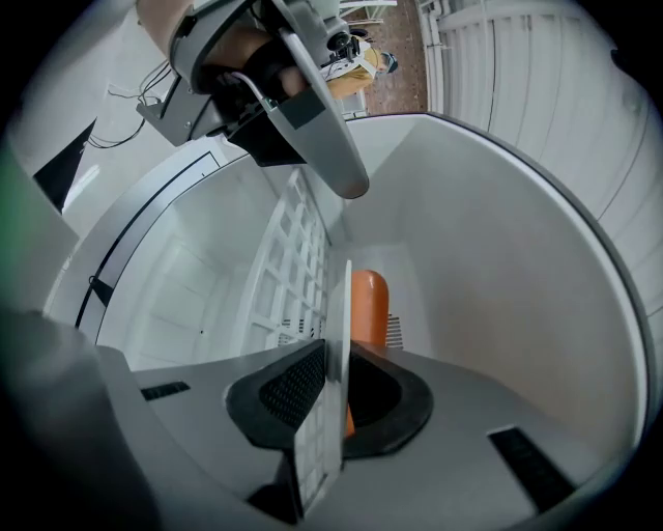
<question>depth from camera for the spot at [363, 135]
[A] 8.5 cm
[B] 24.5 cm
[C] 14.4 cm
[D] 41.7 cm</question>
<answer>C</answer>
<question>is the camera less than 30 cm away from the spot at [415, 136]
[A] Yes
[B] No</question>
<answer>A</answer>
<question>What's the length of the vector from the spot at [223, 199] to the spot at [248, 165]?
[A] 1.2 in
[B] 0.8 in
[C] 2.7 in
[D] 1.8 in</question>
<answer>C</answer>
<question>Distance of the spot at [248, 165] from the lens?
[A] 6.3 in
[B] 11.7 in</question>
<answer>A</answer>
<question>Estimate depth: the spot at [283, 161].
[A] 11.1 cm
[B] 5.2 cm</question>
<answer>A</answer>
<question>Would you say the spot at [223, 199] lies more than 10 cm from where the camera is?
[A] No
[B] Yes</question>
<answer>B</answer>
